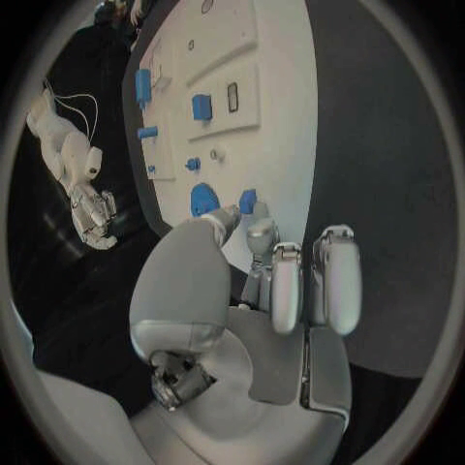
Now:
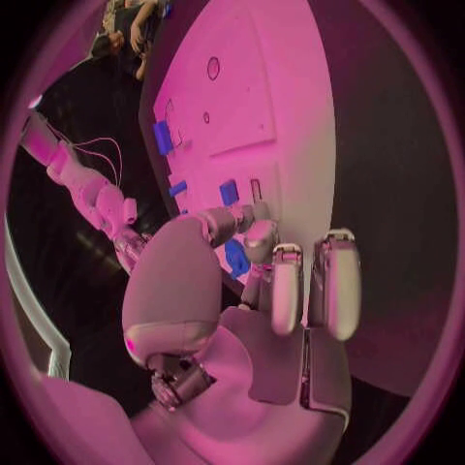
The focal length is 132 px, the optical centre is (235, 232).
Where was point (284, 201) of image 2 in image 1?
[264, 106]
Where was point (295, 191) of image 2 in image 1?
[278, 90]
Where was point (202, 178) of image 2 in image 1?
[175, 115]
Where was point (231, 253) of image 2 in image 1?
[197, 200]
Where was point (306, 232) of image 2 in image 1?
[292, 139]
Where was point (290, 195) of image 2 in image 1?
[271, 96]
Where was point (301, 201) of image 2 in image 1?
[285, 100]
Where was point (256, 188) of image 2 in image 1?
[233, 96]
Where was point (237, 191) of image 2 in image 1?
[211, 109]
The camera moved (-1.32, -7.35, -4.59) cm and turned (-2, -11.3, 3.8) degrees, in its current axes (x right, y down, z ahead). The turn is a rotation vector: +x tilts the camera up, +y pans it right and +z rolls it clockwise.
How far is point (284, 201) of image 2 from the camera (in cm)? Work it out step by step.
Match in image 1: (264, 106)
Lens distortion: too large to triangulate
Estimated depth ≈ 13.7 cm
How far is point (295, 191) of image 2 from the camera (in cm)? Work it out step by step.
Match in image 1: (278, 90)
Lens distortion: too large to triangulate
Estimated depth ≈ 12.2 cm
